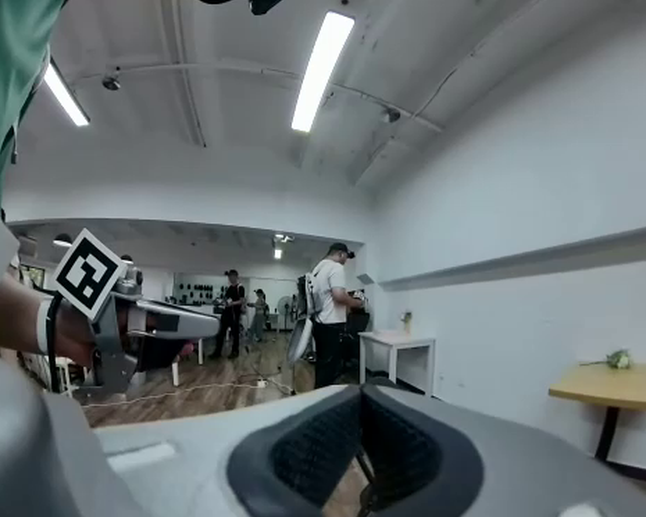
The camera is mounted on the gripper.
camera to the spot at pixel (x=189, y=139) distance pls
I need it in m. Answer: roughly 2.87 m
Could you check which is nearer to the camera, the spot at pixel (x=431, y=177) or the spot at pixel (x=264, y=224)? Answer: the spot at pixel (x=431, y=177)
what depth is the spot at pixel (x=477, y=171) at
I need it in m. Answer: roughly 1.56 m
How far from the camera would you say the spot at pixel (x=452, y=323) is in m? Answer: roughly 1.81 m
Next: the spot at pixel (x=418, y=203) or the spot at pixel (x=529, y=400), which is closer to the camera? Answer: the spot at pixel (x=529, y=400)
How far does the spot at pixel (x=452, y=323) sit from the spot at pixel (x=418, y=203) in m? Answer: roughly 1.49 m
